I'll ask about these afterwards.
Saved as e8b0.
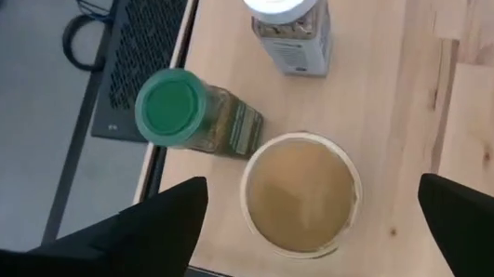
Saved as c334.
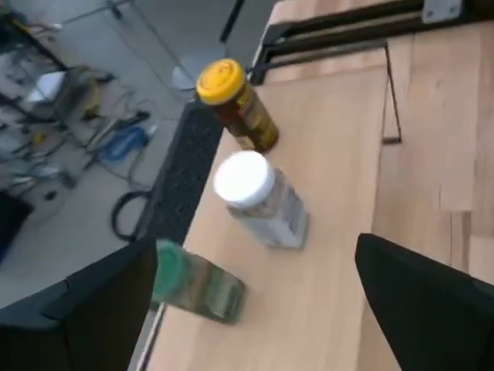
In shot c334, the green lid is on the left.
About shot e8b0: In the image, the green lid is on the left.
